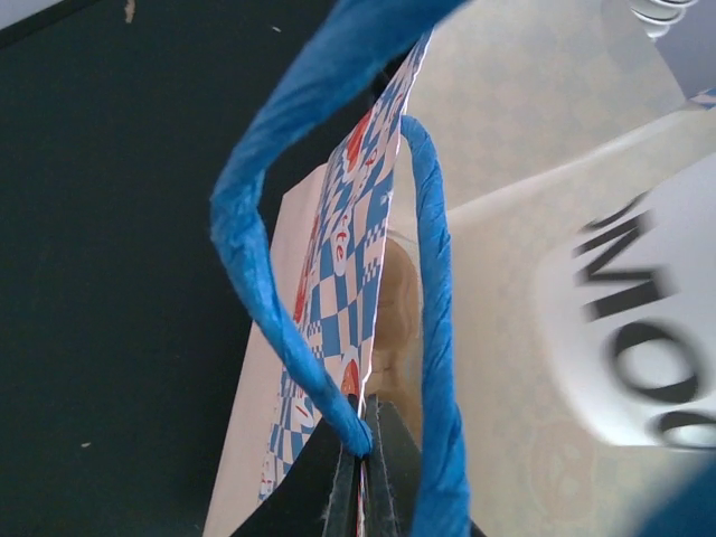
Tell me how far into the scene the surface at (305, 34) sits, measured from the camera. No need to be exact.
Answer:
53 cm.
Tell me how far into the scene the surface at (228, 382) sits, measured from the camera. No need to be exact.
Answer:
39 cm.
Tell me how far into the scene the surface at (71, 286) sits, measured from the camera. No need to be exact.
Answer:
38 cm.
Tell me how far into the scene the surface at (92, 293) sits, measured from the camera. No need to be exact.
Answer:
38 cm.
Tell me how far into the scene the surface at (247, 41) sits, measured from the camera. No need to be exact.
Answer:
51 cm.
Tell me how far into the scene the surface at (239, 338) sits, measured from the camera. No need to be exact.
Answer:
40 cm.
